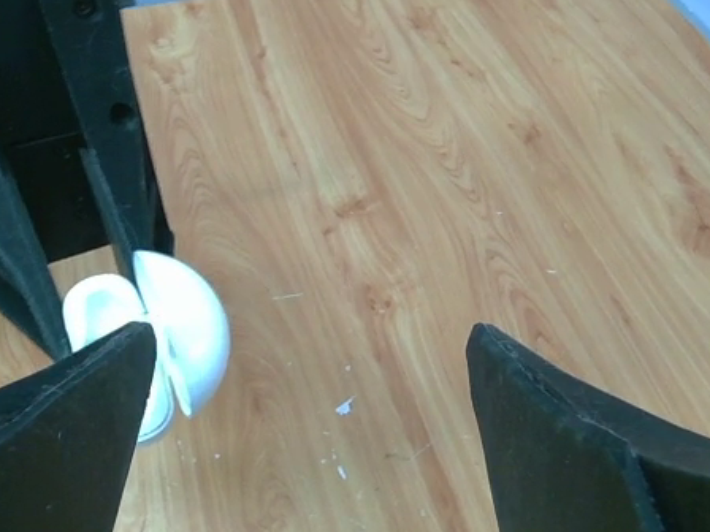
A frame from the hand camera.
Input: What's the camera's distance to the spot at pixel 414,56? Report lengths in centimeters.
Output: approximately 60.9 centimeters
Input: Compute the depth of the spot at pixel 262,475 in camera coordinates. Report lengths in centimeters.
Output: approximately 38.0 centimeters
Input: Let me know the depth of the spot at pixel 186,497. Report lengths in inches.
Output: approximately 14.6 inches
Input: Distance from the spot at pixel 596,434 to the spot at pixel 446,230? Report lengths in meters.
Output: approximately 0.413 meters
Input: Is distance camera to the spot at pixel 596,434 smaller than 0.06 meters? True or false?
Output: false
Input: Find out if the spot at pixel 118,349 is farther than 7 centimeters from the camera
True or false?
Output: true
